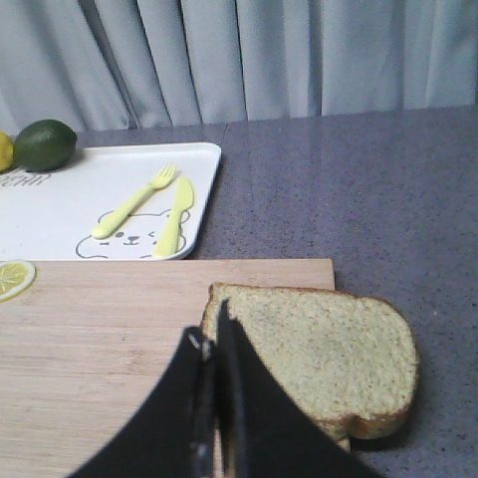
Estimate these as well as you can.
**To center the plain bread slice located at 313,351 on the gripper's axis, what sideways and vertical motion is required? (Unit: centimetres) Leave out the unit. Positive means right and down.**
(+6.6, +11.7)

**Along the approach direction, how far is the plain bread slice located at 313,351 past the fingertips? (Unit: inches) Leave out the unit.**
6.9

